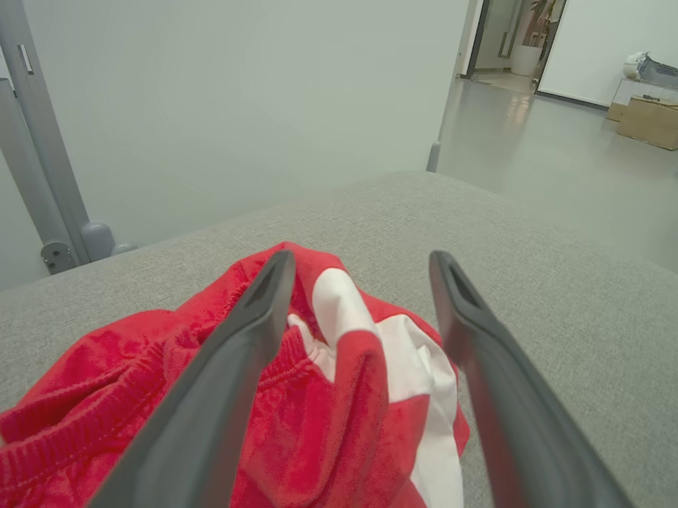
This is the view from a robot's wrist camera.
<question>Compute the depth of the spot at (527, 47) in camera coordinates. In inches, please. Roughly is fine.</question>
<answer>Maybe 151 inches.</answer>
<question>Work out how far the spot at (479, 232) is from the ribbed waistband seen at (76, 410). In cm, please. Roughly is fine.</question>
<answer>37 centimeters</answer>
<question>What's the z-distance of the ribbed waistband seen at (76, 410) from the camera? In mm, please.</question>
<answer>Around 137 millimeters.</answer>
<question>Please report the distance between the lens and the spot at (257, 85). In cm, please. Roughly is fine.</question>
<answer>It's roughly 64 centimeters from the lens.</answer>
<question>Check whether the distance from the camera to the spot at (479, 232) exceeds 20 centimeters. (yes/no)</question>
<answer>Yes</answer>
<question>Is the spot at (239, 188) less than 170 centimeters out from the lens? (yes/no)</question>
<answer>Yes</answer>
